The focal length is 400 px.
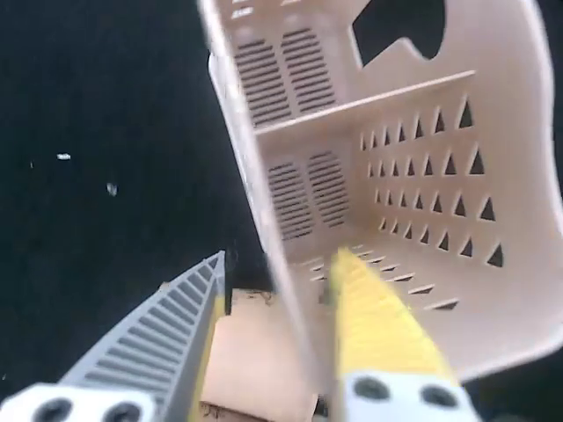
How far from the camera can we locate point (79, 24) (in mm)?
232

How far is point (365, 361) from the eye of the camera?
0.267 feet

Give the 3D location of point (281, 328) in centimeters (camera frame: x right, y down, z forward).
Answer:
(0.5, 6.0, 19.5)

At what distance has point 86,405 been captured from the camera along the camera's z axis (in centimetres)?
6.9

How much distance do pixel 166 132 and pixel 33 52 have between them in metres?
0.086

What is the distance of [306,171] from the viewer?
21.9cm

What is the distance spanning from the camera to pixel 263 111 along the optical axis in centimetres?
24.5

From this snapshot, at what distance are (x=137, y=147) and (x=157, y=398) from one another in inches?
7.28

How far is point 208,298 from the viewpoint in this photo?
0.356 feet

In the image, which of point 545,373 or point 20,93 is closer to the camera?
point 20,93

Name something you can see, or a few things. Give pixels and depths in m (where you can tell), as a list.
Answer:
- tan paper cup (256, 352): 0.193 m
- basket (422, 221)

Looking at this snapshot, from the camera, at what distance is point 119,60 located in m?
0.235

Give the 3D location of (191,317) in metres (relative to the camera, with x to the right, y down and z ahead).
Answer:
(-0.020, 0.028, 0.101)

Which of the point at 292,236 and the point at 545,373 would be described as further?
the point at 545,373

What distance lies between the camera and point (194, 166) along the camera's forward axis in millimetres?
242

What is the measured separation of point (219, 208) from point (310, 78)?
98 millimetres
